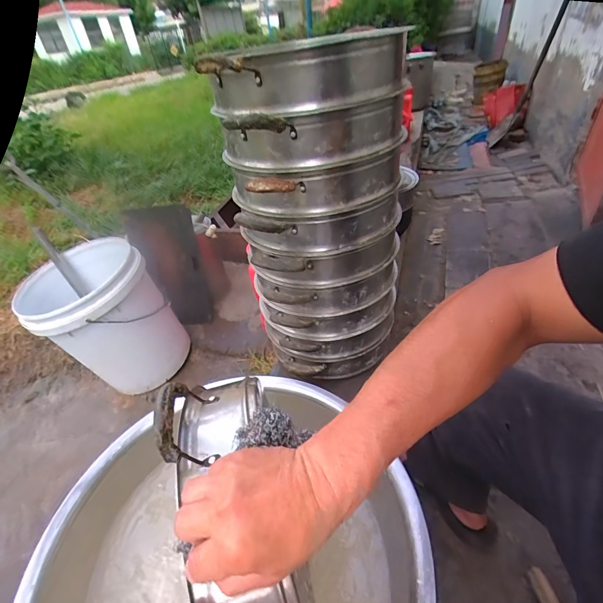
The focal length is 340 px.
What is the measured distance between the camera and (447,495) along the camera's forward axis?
2.308 ft

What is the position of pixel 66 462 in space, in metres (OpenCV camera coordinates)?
(-0.591, 0.405, 0.856)

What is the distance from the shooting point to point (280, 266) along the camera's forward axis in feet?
1.75

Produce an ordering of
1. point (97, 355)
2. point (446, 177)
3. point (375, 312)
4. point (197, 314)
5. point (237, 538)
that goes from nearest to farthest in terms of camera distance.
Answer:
point (237, 538), point (375, 312), point (97, 355), point (197, 314), point (446, 177)

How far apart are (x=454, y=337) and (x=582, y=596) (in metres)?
0.34

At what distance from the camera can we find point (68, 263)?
0.98m

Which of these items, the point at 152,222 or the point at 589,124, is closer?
the point at 152,222

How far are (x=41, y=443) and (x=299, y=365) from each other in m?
0.78

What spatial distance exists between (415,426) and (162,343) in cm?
85.4

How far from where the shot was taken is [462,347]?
0.26 m

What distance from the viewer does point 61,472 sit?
0.84m

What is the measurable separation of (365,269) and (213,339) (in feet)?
2.24

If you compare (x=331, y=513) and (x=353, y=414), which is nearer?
(x=331, y=513)

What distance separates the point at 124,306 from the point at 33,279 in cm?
28.4

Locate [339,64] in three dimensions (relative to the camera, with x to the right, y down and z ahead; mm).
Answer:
(46, -280, 403)

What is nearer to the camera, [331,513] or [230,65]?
[331,513]

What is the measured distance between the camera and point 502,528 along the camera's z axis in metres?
0.75

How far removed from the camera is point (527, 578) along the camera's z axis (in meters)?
0.69

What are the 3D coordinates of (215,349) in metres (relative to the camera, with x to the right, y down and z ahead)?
(-0.279, 0.156, 1.105)

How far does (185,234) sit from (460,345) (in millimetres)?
949

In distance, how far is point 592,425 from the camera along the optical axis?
0.45 metres

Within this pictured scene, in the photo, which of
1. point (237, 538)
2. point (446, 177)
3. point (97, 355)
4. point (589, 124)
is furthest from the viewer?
point (446, 177)

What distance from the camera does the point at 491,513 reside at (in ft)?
2.55
